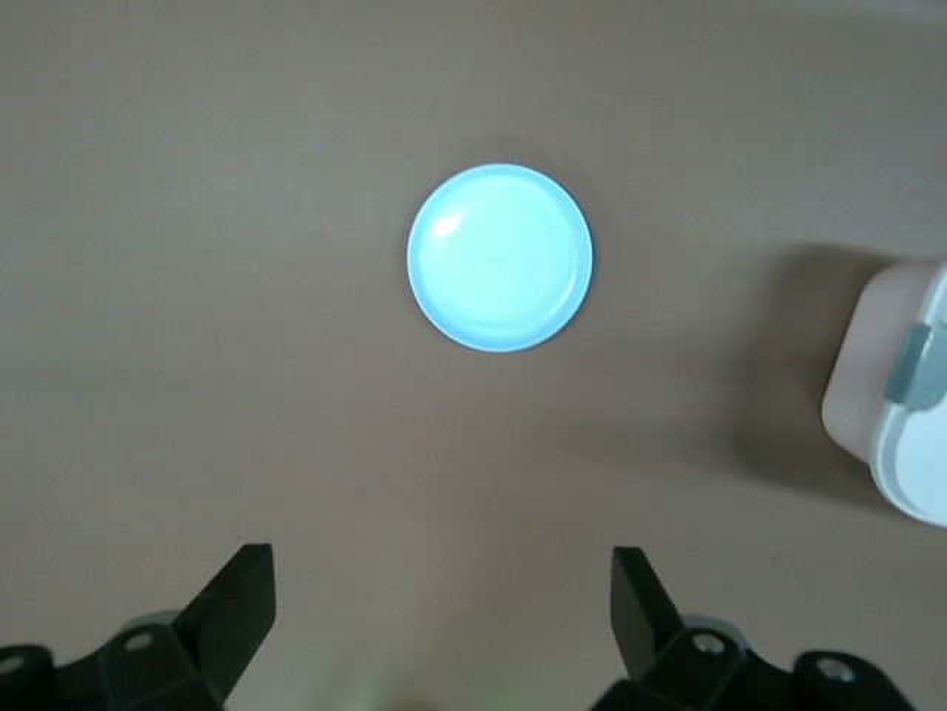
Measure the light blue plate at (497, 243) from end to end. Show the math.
Real size ≈ 18.6 cm
Opposite edges: (500, 165), (500, 351)
Size in pixels = 351 - 165 = 186 px
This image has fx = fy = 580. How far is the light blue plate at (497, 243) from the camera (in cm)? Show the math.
Distance = focal length × real size / size in pixels = 580 × 18.6 / 186 = 58.0 cm
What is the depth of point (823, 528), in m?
0.62
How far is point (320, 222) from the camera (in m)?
0.60
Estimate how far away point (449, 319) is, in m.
0.60
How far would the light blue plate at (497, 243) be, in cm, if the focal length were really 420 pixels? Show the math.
Distance = focal length × real size / size in pixels = 420 × 18.6 / 186 = 42.0 cm
